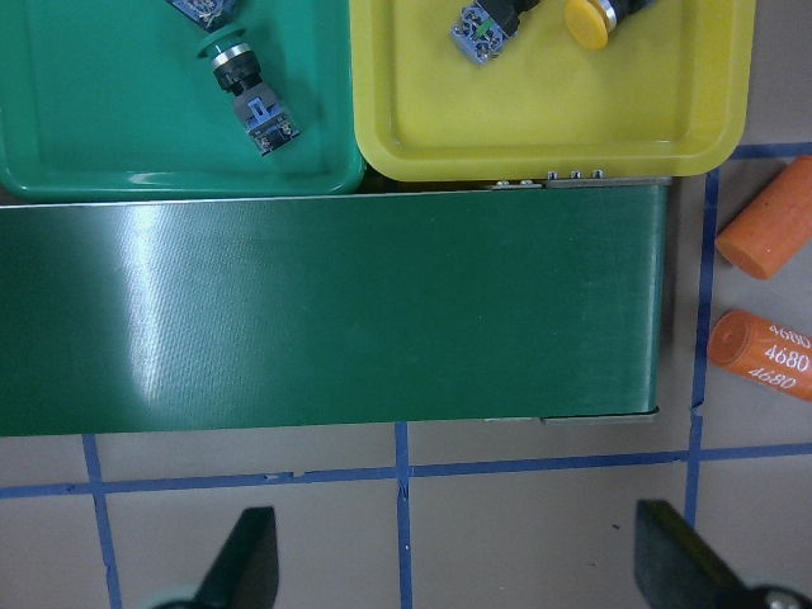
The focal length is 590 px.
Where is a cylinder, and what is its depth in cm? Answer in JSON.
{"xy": [754, 348], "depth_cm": 42.8}
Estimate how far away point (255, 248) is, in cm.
36.9
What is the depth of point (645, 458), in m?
0.486
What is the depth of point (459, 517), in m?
0.491
